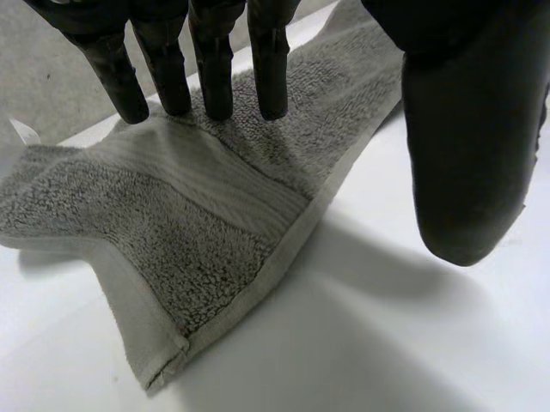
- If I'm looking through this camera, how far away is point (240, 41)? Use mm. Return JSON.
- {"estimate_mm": 715}
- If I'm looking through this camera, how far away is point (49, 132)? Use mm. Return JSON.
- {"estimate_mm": 591}
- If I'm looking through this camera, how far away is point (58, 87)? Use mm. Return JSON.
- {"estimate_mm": 576}
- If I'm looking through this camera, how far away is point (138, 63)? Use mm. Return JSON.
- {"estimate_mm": 625}
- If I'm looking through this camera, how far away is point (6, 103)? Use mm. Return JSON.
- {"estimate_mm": 549}
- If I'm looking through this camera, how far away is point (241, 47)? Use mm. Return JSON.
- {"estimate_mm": 721}
